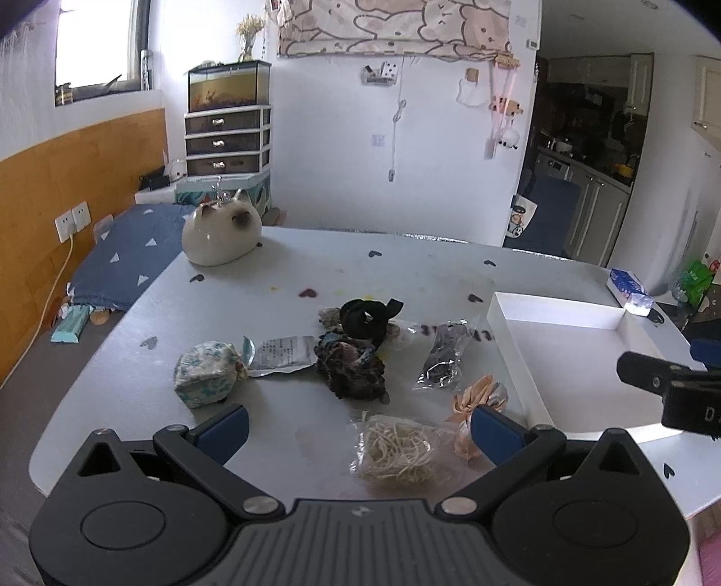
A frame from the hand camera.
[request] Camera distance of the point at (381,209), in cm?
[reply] I'd estimate 151.2 centimetres.
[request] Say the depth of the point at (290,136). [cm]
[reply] Roughly 130.6 centimetres from the viewpoint.
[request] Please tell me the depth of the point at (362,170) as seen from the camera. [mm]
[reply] I'd say 1401 millimetres.
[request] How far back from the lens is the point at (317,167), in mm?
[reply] About 1401 millimetres from the camera.
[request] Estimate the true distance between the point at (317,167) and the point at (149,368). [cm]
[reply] Around 128.4 centimetres, point to point.
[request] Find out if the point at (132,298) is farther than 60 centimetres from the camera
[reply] Yes
